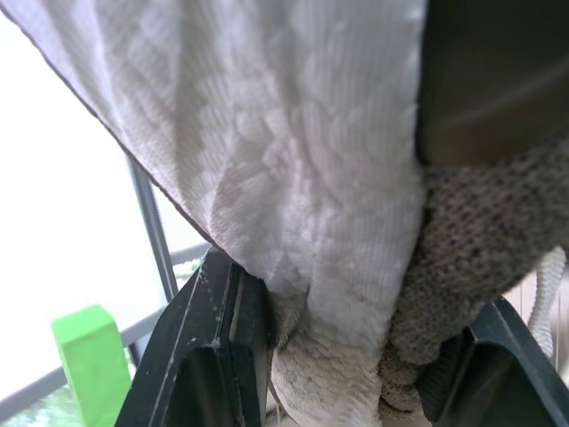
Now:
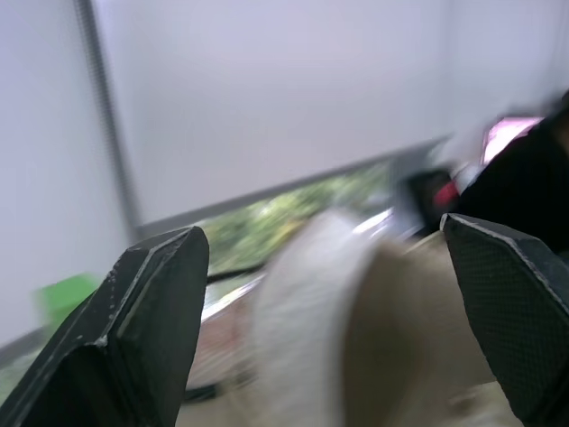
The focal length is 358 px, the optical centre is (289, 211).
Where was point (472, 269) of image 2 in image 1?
on the gripper
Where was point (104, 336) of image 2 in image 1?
on the gripper
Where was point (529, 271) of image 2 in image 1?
on the gripper
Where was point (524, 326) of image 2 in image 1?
on the gripper
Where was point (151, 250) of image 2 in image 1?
on the gripper
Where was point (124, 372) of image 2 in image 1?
on the gripper
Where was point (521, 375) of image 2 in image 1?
on the gripper
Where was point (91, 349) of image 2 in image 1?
on the gripper
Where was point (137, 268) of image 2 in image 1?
on the gripper
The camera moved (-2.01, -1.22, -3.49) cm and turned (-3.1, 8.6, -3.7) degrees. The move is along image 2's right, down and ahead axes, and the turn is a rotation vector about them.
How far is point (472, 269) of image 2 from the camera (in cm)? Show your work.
Same point in image 1: it moves with the camera, so can't triangulate
Depth: about 8.7 cm
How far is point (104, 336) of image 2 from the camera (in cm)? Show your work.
Same point in image 1: it moves with the camera, so can't triangulate
Depth: about 5.6 cm
